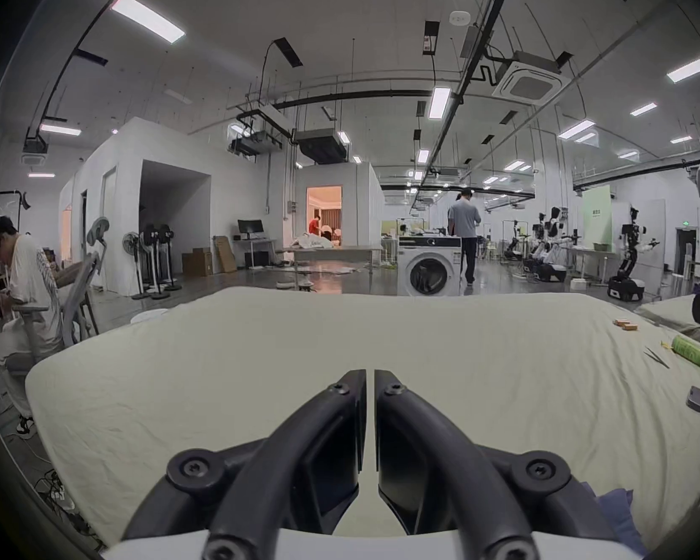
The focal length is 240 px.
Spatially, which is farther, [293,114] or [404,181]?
[404,181]

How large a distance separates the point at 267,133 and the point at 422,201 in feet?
18.193

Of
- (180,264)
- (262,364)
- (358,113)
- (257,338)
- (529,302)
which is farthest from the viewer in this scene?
(358,113)

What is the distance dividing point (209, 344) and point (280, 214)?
21.383ft

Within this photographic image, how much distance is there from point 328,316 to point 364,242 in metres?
6.299

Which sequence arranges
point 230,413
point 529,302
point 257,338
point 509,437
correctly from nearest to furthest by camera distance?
point 509,437 < point 230,413 < point 257,338 < point 529,302

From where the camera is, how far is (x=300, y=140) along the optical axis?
5.336 metres

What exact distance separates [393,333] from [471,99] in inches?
311.91

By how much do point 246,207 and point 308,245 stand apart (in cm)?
480.1

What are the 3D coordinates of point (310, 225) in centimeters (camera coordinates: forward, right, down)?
(758.1, -130.4, -176.9)

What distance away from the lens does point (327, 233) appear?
24.677 ft

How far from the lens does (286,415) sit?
1.134 ft

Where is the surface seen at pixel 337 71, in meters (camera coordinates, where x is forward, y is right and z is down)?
(4.601, -0.446, -5.318)

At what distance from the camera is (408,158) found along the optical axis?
8.068 metres

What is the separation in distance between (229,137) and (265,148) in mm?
1658

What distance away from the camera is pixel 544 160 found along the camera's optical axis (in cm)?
477.3

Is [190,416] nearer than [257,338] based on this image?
Yes

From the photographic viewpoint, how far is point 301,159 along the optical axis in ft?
23.162

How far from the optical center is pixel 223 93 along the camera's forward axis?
197.57 inches

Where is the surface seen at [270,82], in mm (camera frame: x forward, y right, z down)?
(4865, -2345, -5374)

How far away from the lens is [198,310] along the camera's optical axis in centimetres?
82.6

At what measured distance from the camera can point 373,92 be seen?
370.7 centimetres

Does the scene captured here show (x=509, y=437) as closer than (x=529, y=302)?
Yes
